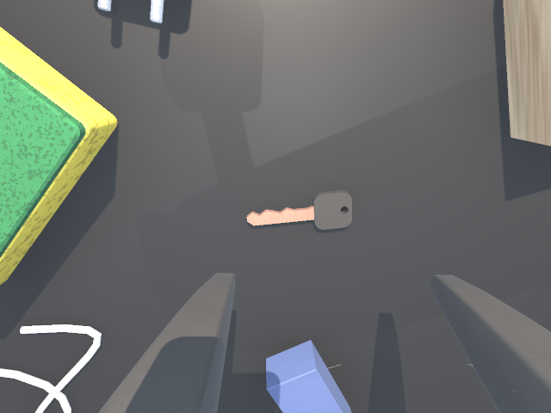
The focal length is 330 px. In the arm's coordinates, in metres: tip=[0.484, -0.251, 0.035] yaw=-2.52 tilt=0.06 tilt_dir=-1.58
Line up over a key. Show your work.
Key: pixel (318, 212)
Going straight down, the gripper lands at: (314, 227)
Error right in the image ≈ 0.001 m
Error up in the image ≈ 0.010 m
Image right, in the arm's axes = (cos(yaw), sin(yaw)) = (cos(-2.52), sin(-2.52)) = (-0.813, -0.582)
Image up, in the arm's axes = (-sin(yaw), cos(yaw)) = (0.582, -0.813)
Move = error right × image right + error up × image up = 0.001 × (-0.813, -0.582) + 0.010 × (0.582, -0.813) = (0.005, -0.009) m
Target = tip + move = (0.484, -0.251) + (0.005, -0.009) = (0.489, -0.260) m
Distance to move = √(0.005² + (-0.009)²) = 0.010 m
Lined up before the move (within 0.02 m)? 0.010 < 0.02, so yes
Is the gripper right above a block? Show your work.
Block: pixel (303, 382)
Going straight down, the gripper lands at: (314, 227)
Error right in the image ≈ -0.005 m
Error up in the image ≈ -0.081 m
Image right, in the arm's axes = (cos(yaw), sin(yaw)) = (cos(-2.52), sin(-2.52)) = (-0.813, -0.582)
Image up, in the arm's axes = (-sin(yaw), cos(yaw)) = (0.582, -0.813)
Move = error right × image right + error up × image up = -0.005 × (-0.813, -0.582) + (-0.081) × (0.582, -0.813) = (-0.043, 0.069) m
Target = tip + move = (0.484, -0.251) + (-0.043, 0.069) = (0.441, -0.182) m
Distance to move = √((-0.043)² + 0.069²) = 0.081 m
Lined up (within 0.02 m)? 0.081 ≥ 0.02, so no
